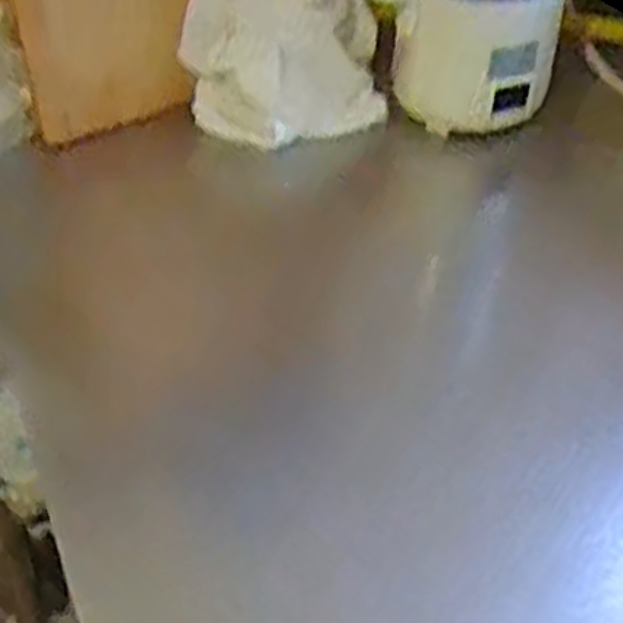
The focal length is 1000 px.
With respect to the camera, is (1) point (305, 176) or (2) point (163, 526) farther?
(2) point (163, 526)

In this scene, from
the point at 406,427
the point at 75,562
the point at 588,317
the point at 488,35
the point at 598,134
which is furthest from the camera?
the point at 75,562

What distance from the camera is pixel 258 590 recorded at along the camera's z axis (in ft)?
3.88

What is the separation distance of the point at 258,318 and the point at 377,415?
0.534 feet

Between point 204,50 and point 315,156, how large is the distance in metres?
0.13

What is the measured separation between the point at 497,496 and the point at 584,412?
12.6 cm

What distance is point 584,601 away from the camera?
104.4 centimetres

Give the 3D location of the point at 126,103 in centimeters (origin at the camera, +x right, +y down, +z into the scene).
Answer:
(-15.5, -17.4, 84.5)

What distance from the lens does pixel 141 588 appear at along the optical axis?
3.938 feet

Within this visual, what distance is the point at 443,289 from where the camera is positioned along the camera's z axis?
96.3cm

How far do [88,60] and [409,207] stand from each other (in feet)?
1.00

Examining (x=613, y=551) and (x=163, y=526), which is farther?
(x=163, y=526)

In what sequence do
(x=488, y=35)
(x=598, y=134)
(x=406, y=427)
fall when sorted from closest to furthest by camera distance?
(x=488, y=35) < (x=598, y=134) < (x=406, y=427)

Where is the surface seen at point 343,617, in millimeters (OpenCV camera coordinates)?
(39, 363, 1174)

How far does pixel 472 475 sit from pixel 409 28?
0.47 meters

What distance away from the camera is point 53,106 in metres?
0.80

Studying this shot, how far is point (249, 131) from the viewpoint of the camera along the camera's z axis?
0.81 meters

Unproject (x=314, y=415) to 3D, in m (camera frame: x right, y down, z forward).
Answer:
(0.003, 0.114, 1.096)

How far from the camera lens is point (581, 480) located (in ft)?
3.34

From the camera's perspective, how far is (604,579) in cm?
103.0

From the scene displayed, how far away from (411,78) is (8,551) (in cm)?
70.1

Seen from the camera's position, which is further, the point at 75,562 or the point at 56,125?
the point at 75,562

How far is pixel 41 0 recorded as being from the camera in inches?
29.92
